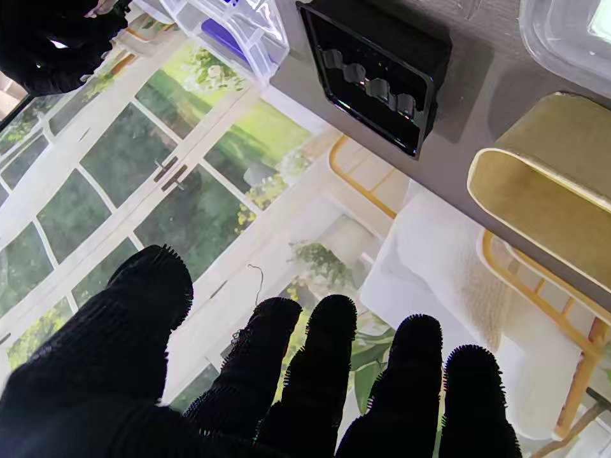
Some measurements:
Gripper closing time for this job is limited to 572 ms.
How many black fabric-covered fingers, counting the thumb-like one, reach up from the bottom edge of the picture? Five black fabric-covered fingers reach up from the bottom edge.
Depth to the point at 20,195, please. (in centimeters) 84.1 cm
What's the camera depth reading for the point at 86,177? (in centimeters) 78.9 cm
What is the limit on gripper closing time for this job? The gripper closing time is limited to 572 ms.
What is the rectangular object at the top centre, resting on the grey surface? A black plastic tray or holder
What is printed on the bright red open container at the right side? It isn't red; it's tan or yellowish.
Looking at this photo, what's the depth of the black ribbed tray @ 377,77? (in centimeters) 34.5 cm
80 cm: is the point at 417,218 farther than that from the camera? no
